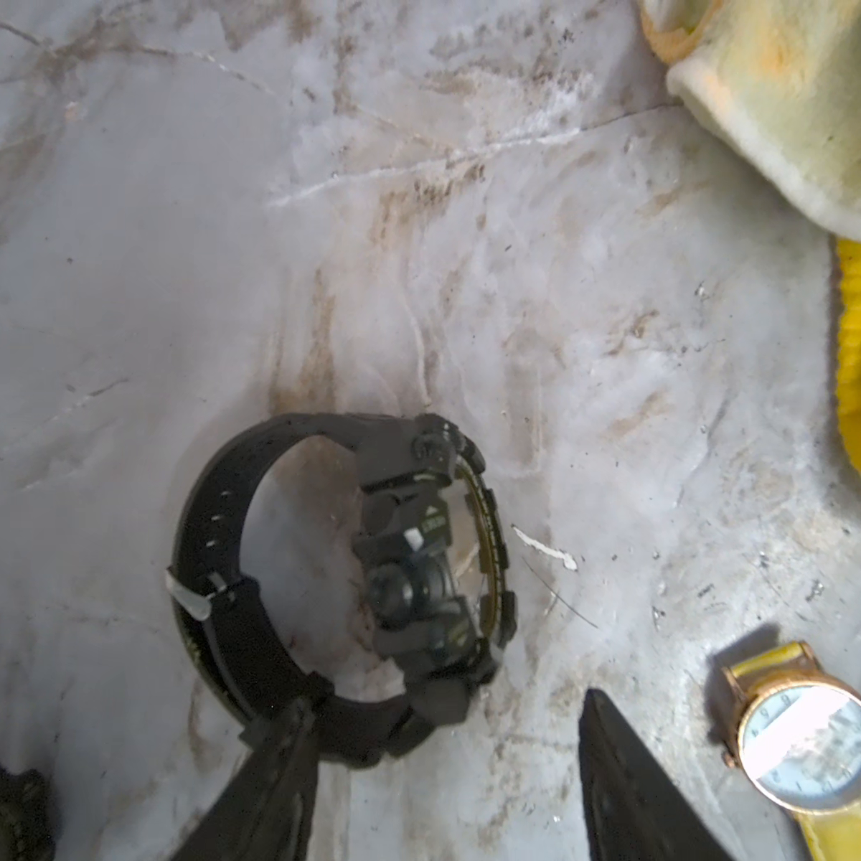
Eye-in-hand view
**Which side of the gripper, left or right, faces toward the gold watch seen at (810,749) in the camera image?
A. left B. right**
B.

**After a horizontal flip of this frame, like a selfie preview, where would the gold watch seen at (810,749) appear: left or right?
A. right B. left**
B.

